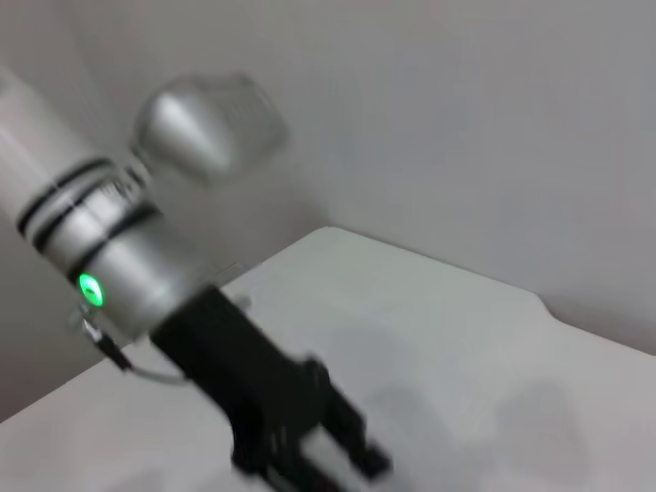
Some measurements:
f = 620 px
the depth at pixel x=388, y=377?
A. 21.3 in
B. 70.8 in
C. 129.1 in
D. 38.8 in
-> A
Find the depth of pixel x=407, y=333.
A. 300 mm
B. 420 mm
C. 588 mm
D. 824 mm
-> C
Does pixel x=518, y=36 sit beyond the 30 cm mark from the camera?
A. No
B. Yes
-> B
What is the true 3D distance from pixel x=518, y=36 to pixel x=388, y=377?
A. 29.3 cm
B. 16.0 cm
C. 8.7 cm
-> A
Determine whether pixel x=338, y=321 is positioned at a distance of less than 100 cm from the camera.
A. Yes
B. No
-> A
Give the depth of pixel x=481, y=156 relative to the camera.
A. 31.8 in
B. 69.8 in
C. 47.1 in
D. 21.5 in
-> D
